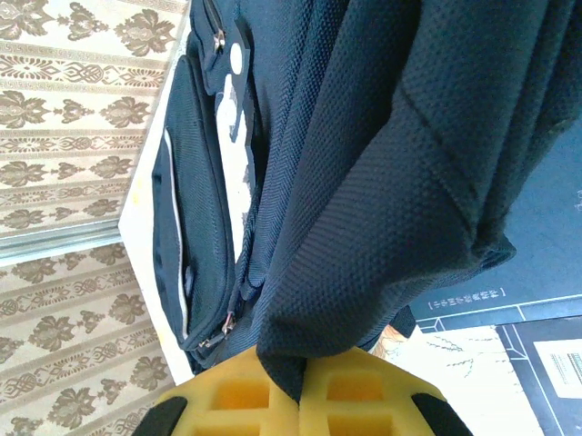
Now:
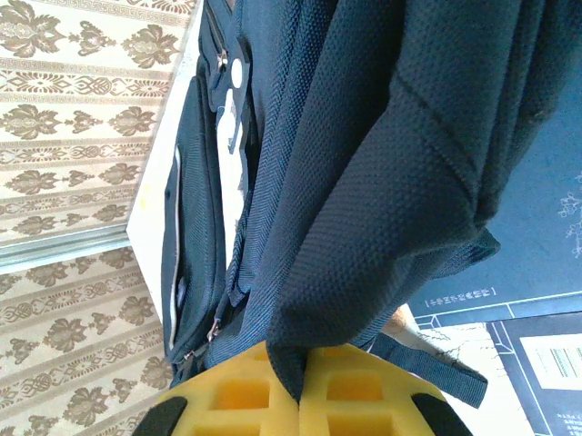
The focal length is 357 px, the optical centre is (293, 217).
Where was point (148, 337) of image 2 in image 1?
[139, 336]
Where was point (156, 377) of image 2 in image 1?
[147, 378]
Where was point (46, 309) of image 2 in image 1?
[33, 306]
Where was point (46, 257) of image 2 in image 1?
[34, 252]
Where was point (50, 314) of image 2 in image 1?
[36, 312]
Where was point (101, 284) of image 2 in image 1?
[91, 281]
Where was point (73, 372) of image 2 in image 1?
[59, 372]
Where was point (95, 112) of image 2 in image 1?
[86, 101]
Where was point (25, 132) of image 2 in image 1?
[11, 120]
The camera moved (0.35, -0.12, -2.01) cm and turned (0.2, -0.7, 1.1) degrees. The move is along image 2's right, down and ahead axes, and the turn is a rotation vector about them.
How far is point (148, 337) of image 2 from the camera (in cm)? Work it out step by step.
In image 1: (139, 336)
Lens distortion: small
Corrected for the turn = (139, 336) rotated by (-0.2, 0.7, -1.1) degrees = (146, 340)
Shift in y = 340 - 337 = 3 px, too small to triangulate
Estimated depth ≈ 76.2 cm
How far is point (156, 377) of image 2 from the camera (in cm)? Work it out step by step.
In image 1: (147, 378)
Lens distortion: small
Corrected for the turn = (147, 378) rotated by (-0.2, 0.7, -1.1) degrees = (155, 381)
Shift in y = 381 - 377 = 4 px, too small to triangulate
Estimated depth ≈ 73.0 cm
